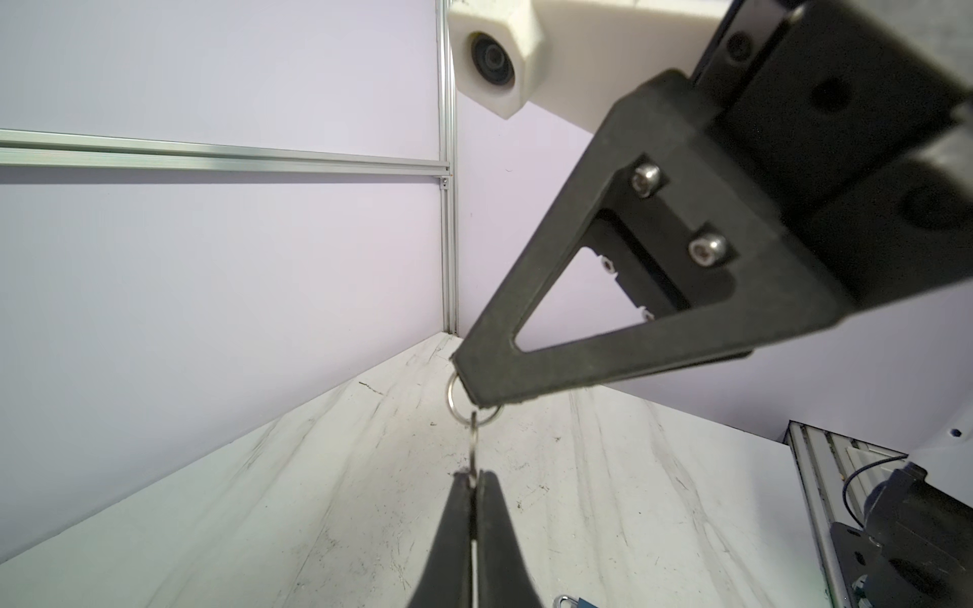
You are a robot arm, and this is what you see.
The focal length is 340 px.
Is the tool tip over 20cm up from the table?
Yes
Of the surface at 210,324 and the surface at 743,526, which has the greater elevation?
The surface at 210,324
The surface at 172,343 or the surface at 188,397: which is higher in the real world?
The surface at 172,343
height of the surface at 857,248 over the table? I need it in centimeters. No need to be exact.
~35cm
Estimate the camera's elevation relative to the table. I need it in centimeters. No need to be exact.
~36cm
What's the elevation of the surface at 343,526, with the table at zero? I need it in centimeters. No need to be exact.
~0cm
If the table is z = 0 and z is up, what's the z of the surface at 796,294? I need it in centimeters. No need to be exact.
~34cm
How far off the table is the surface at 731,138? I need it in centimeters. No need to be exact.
~37cm
